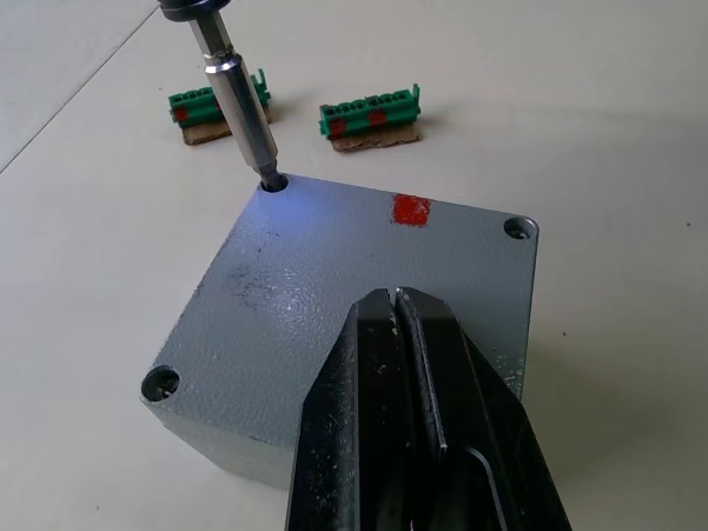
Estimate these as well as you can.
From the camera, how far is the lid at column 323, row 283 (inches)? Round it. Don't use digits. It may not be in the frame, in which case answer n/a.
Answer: Four inches
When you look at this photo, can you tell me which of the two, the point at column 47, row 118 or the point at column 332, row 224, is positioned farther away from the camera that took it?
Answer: The point at column 47, row 118
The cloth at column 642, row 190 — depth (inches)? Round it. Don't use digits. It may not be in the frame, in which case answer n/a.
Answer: n/a
